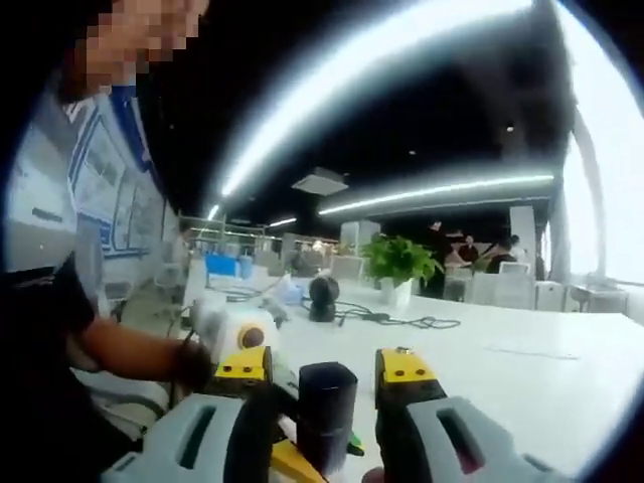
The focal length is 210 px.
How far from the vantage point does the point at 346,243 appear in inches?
226.55

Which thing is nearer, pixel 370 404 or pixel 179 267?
pixel 370 404

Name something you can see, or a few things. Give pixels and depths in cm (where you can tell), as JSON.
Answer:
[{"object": "cable", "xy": [381, 316]}, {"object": "cap", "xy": [325, 413], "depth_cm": 8.0}]

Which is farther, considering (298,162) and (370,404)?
(298,162)

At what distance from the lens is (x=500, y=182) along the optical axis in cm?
279.7

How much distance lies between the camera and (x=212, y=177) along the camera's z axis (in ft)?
12.694

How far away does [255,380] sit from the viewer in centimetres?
6.6

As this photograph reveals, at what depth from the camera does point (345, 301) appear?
96.8 centimetres

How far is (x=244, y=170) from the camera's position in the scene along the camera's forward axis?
3684 mm

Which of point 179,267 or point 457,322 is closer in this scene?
point 457,322

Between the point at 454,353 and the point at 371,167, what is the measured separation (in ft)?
11.663

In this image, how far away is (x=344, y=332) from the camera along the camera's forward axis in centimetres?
54.1

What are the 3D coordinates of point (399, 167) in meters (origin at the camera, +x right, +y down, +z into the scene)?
(1.167, -1.389, 3.383)

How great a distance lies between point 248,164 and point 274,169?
0.517m

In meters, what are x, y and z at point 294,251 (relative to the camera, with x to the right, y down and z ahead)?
(-1.003, 0.086, 5.568)

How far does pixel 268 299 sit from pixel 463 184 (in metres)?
3.929

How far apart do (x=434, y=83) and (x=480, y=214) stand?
3.866m

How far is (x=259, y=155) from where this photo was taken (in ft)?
10.598
